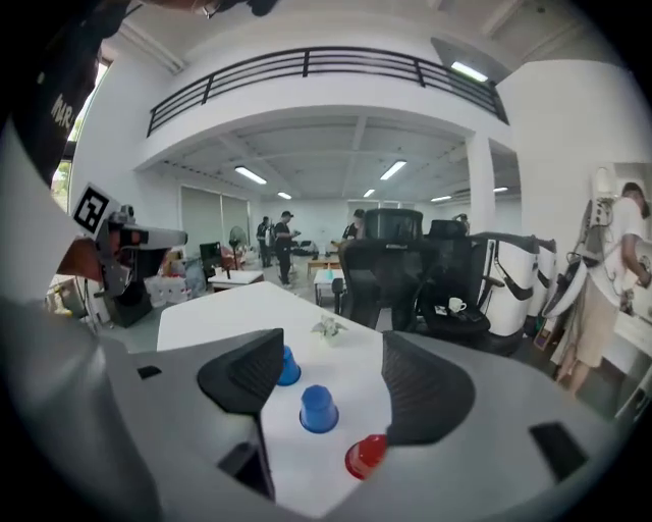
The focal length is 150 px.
Prompt: Roughly how far is point <333, 198> from point <208, 150> in the actual scene? Tell me briefly.
Response: approx 13.2 feet

Prompt: Point <208, 150> closer than 20 feet to the lens?
Response: yes

Prompt: Find the depth of point <333, 198>. Tell me briefly.
Response: The camera is 17.3 feet from point <333, 198>.

Prompt: Is point <424, 186> in excess of 6 feet from the lens?
Response: yes

Prompt: From this vantage point, how far off is point <262, 132>? Tell me briefly.
Response: Somewhere near 6.2 feet.

